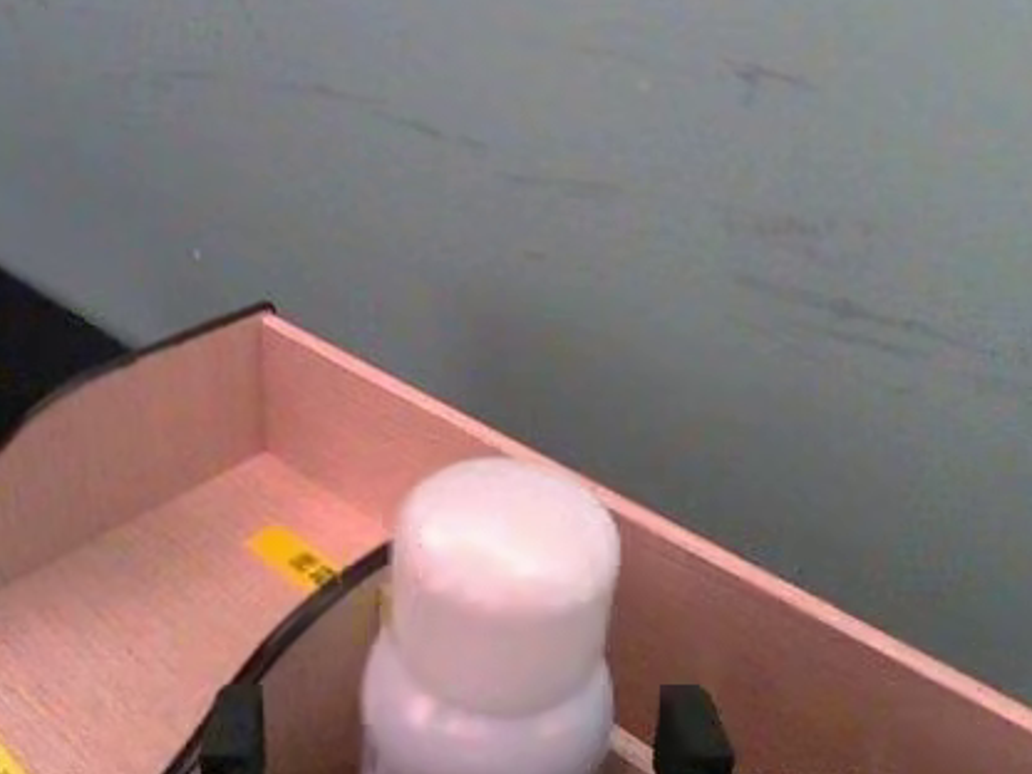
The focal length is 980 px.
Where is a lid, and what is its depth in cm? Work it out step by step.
Position in the image: (507, 544)
Endpoints: (480, 708), (520, 463)
Span in the image = √((520 − 480)² + (708 − 463)²) = 248 px
Real span ≈ 3.9 cm
Depth = focal length × real span ÷ span in the image = 980 × 3.9 ÷ 248 = 15.4 cm
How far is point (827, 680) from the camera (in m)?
0.217
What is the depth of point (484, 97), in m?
0.339
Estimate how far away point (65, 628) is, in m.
0.273
